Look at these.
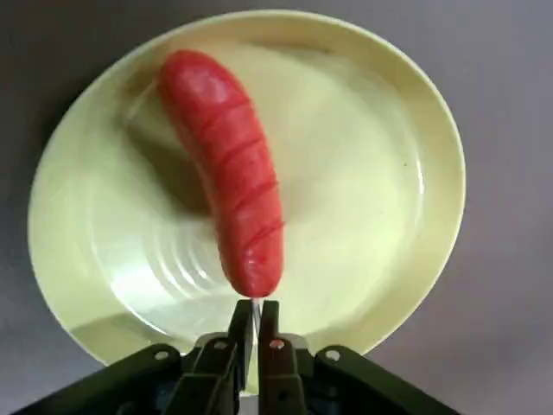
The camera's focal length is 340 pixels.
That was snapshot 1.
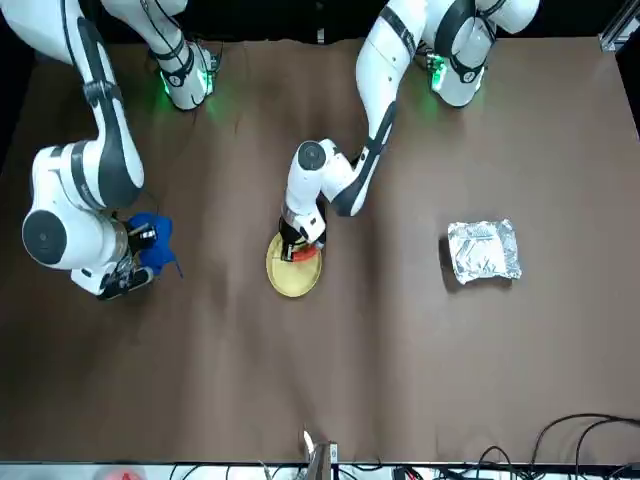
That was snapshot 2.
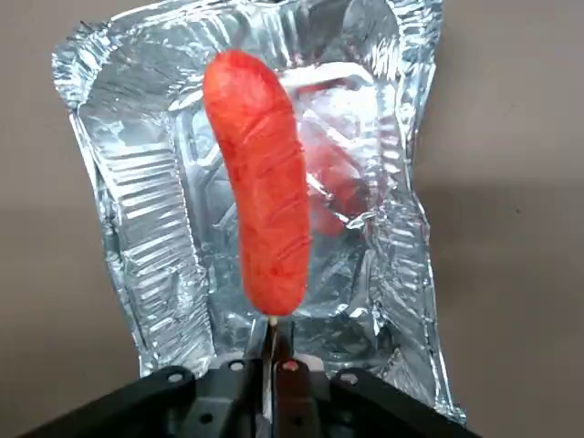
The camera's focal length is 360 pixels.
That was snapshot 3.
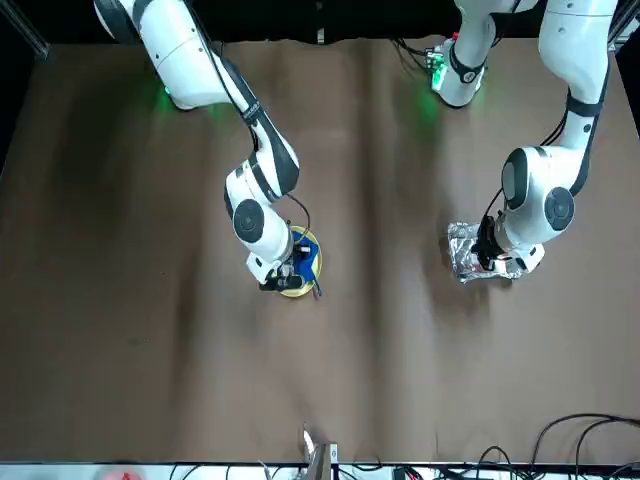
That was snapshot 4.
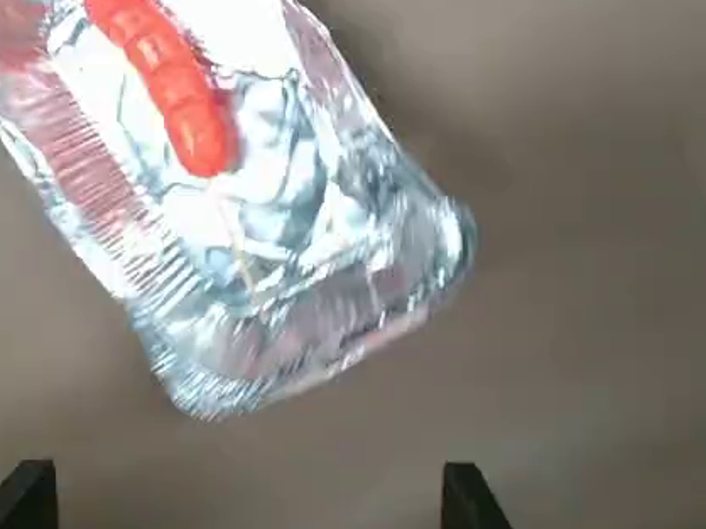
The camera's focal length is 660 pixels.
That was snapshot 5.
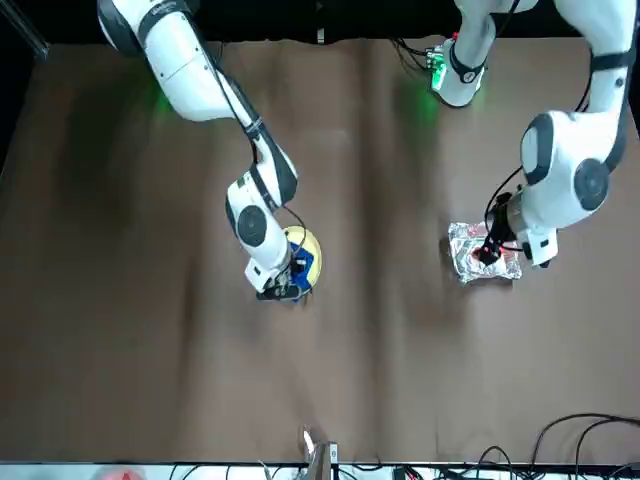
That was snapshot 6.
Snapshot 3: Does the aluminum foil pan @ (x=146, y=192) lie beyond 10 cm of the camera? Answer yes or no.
Yes
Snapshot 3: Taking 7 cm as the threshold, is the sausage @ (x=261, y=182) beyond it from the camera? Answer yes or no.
Yes
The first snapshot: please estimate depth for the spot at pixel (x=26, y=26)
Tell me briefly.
Its depth is about 10.9 cm.
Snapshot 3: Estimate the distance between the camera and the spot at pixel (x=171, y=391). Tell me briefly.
Its depth is about 9.8 cm.
